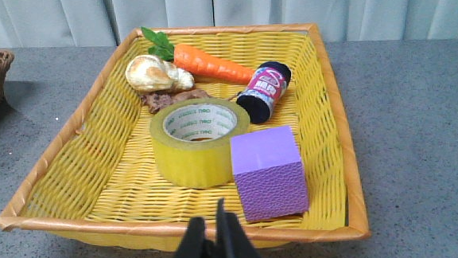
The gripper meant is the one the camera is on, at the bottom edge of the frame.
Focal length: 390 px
What lateral offset do the fingertips have to make up to be aligned with the purple block?
5 cm to the right
How far left/right must the TCP travel to sit in line with the yellow basket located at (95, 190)?
12 cm to the left
fingers to the tape how far
36 cm
